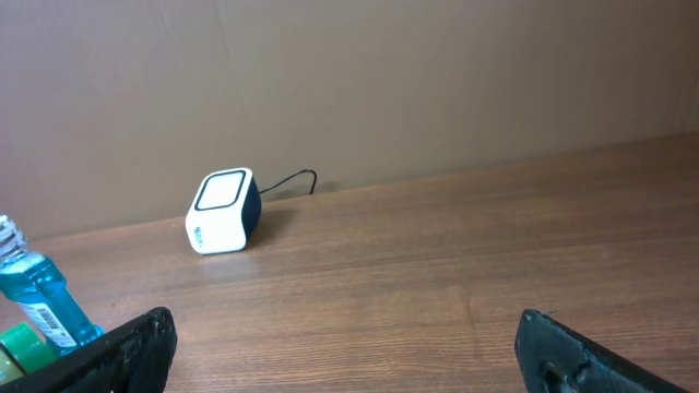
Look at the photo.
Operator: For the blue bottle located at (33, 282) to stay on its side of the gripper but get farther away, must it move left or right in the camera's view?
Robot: left
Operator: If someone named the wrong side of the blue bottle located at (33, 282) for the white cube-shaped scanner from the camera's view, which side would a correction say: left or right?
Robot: right
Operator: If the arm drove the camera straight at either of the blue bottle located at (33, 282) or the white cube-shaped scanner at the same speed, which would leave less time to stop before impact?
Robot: the blue bottle
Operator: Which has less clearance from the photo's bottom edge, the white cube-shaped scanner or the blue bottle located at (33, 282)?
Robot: the blue bottle
